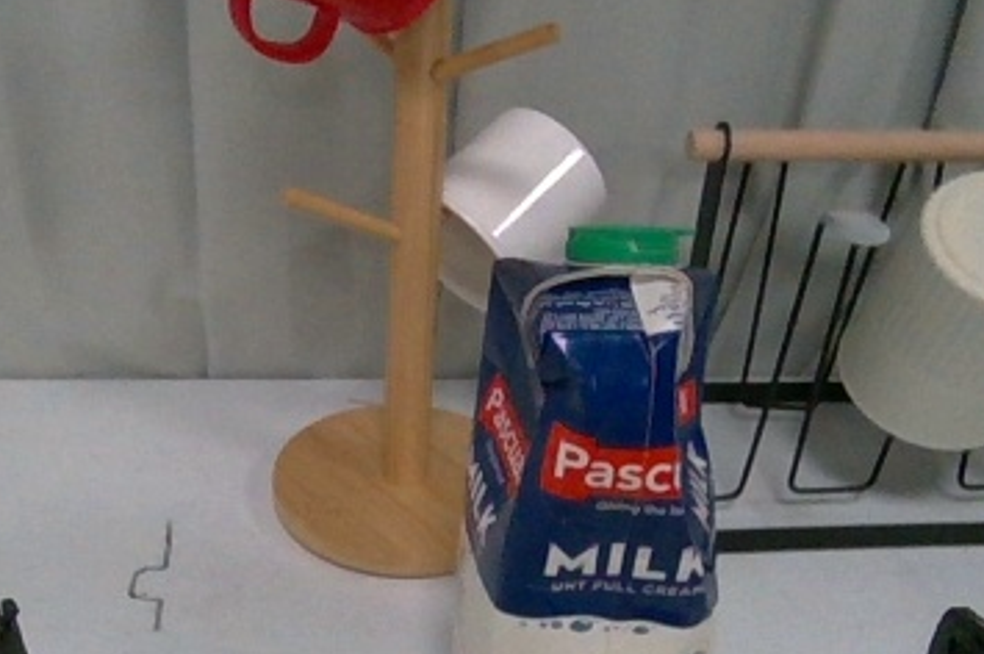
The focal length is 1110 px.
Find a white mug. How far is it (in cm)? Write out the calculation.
Location: (525, 184)
Opposite edges: (441, 263), (581, 141)
Size in pixels = √((581 − 441)² + (263 − 141)²) = 186 px
Real size ≈ 7.9 cm
Depth = focal length × real size / size in pixels = 1110 × 7.9 / 186 = 47.1 cm
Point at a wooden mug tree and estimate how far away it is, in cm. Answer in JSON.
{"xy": [370, 483], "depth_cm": 52.2}
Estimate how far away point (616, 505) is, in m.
0.278
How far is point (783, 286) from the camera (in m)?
0.565
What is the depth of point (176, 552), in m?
0.498
